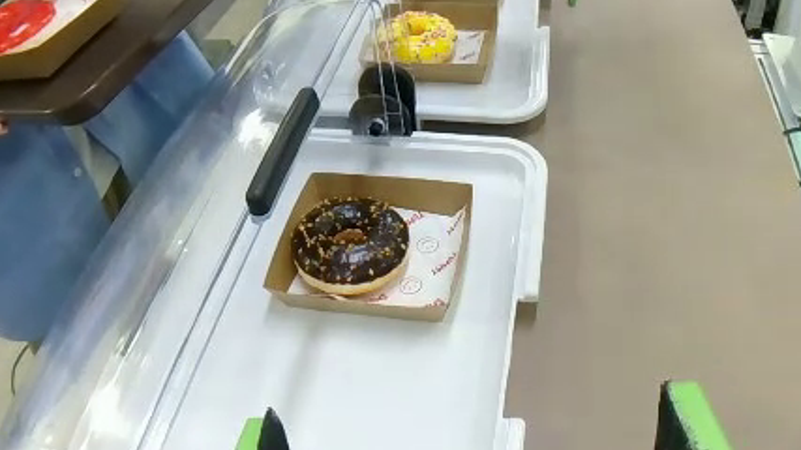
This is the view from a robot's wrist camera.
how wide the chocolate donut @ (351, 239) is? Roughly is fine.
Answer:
around 9 cm
